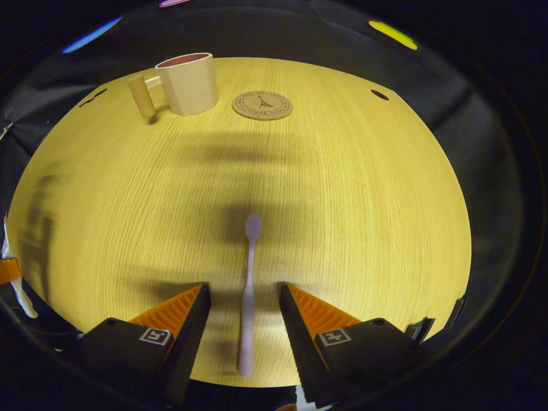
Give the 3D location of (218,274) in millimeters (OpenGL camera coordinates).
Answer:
(-44, -66, -138)

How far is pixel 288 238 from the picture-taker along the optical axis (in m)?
0.160

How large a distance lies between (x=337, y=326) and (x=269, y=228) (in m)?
0.108

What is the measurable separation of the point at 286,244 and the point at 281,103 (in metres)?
0.233

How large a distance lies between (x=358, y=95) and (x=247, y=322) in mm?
491

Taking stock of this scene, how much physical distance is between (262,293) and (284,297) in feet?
0.073

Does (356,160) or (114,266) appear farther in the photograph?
(356,160)

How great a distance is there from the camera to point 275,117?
0.737ft

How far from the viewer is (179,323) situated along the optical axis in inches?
2.87

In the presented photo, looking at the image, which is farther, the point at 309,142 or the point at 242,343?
the point at 309,142

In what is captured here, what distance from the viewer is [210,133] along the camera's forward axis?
203mm

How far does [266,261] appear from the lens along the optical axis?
149 mm

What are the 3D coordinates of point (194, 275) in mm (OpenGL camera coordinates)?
(-65, -68, -134)

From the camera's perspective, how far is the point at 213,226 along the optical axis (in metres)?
0.155

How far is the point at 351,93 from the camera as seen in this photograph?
1.022ft

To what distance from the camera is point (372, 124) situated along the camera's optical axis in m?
0.261

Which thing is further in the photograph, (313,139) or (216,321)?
(313,139)

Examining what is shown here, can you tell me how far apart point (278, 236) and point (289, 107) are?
217mm

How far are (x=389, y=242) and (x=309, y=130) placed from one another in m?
0.183

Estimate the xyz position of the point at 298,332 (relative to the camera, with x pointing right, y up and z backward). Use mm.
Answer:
(20, -86, -86)

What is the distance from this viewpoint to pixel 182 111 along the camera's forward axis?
20.4cm

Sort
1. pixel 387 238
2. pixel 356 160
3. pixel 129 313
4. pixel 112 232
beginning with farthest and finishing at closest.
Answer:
pixel 356 160 > pixel 387 238 > pixel 112 232 > pixel 129 313

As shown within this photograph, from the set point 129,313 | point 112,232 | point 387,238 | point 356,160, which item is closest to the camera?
point 129,313
